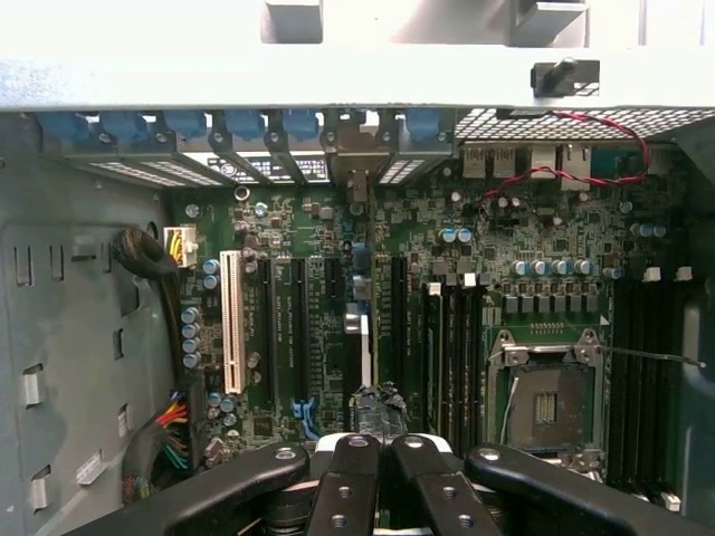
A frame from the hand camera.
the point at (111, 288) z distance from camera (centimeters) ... 20.9
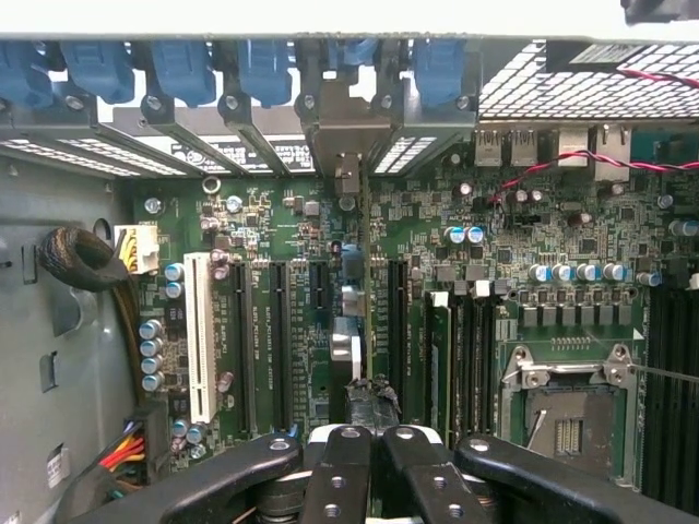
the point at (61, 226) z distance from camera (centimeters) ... 17.4
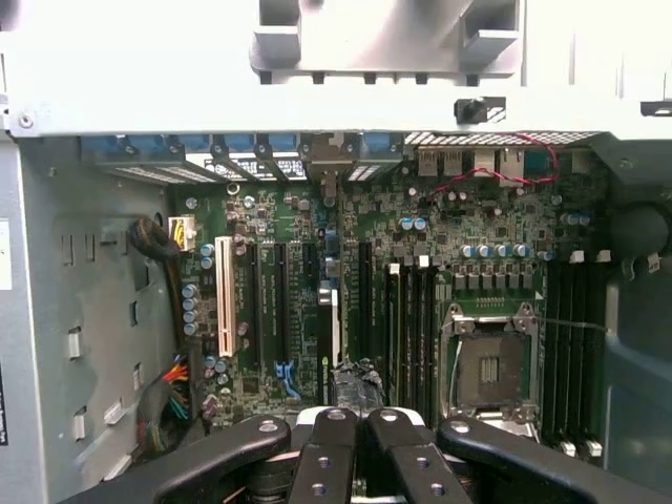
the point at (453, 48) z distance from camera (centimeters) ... 31.3
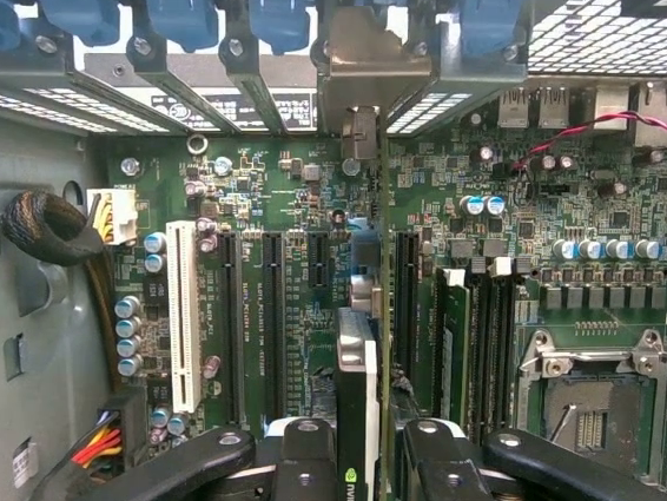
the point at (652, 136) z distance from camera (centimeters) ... 18.6
